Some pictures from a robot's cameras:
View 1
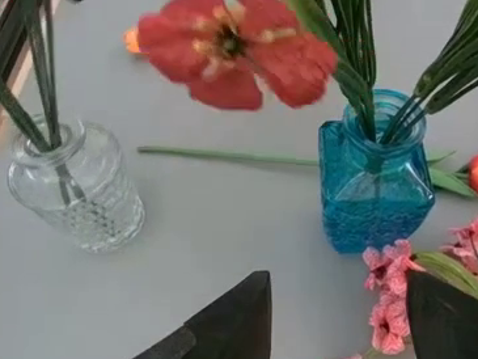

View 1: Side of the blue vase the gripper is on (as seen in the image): left
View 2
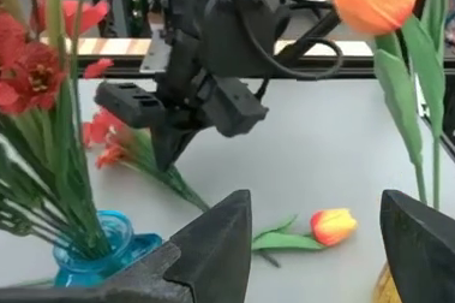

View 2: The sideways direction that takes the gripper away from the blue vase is right.
